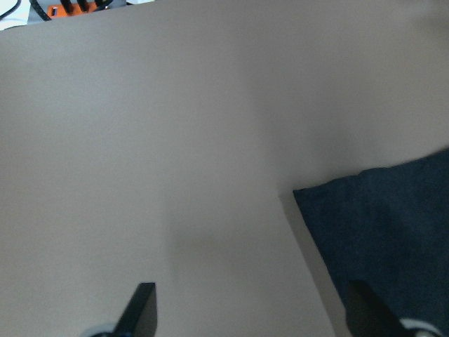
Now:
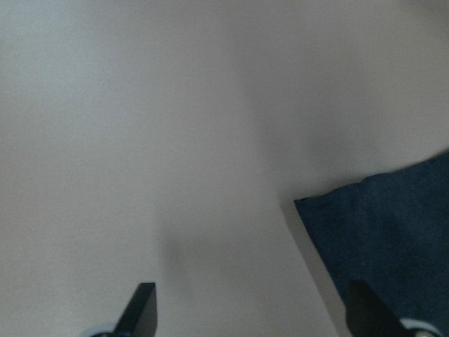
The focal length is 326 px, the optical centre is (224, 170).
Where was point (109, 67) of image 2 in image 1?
[129, 89]
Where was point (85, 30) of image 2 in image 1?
[105, 52]
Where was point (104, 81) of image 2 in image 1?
[124, 103]
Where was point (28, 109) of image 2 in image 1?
[51, 131]
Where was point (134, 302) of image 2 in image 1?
on the gripper
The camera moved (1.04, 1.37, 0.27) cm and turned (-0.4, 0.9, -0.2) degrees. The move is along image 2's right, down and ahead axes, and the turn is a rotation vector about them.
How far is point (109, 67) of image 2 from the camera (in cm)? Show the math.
In image 1: (129, 89)
Lens distortion: small
With the camera's turn undone = (129, 89) rotated by (0.4, -0.9, 0.2) degrees = (124, 86)
Shift in y = 86 - 67 = 19 px
Pixels from centre = 86 - 170 = -84 px
Depth = (focal length · move down - pixels from centre · move ahead) / shift = (326 · 1.37 - (-84) · 0.27) / 19 = (446.62 - (-22.68)) / 19 = 469.3 / 19 = 24.7 cm
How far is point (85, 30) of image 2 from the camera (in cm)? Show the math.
In image 1: (105, 52)
Lens distortion: small
With the camera's turn undone = (105, 52) rotated by (0.4, -0.9, 0.2) degrees = (99, 48)
Shift in y = 48 - 30 = 18 px
Pixels from centre = 48 - 170 = -122 px
Depth = (focal length · move down - pixels from centre · move ahead) / shift = (326 · 1.37 - (-122) · 0.27) / 18 = (446.62 - (-32.94)) / 18 = 479.56 / 18 = 26.6 cm
